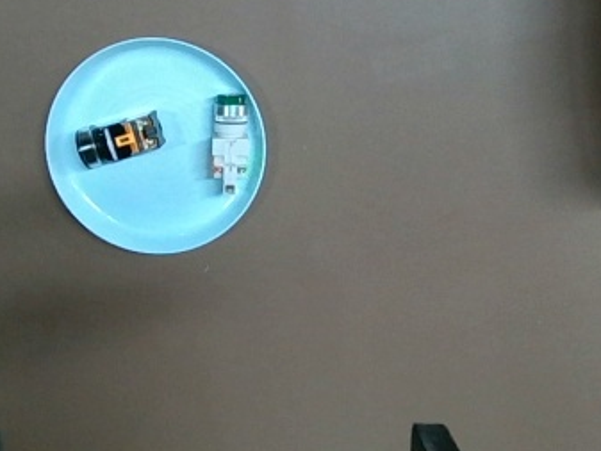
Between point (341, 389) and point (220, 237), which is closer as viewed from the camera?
point (220, 237)

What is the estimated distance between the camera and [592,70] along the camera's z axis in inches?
23.37

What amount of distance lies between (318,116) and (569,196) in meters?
0.23

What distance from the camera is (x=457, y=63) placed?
584 mm

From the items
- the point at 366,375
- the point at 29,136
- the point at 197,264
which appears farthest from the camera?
the point at 366,375

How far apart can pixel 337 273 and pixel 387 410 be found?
14.8 centimetres

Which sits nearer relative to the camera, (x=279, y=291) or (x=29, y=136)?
(x=29, y=136)

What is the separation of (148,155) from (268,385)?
0.24 metres

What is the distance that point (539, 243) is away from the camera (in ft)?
2.09

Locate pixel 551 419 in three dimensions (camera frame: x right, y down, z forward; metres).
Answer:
(0.240, 0.185, 0.690)

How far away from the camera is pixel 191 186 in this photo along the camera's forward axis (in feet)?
1.95

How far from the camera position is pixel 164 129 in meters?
0.58

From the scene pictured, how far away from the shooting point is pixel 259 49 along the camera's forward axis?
568 millimetres

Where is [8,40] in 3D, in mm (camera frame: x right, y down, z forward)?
(-243, -154, 550)

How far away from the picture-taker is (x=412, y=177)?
2.001 ft

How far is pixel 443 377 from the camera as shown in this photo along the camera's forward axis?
66.9 cm

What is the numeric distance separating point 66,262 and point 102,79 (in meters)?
0.17

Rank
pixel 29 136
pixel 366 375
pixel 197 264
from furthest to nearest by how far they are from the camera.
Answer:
pixel 366 375 > pixel 197 264 > pixel 29 136

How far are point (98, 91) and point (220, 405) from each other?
0.31 meters

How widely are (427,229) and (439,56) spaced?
0.15 metres

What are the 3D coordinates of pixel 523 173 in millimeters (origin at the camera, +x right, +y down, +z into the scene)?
(194, -46, 616)

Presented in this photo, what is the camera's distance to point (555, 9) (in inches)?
22.69
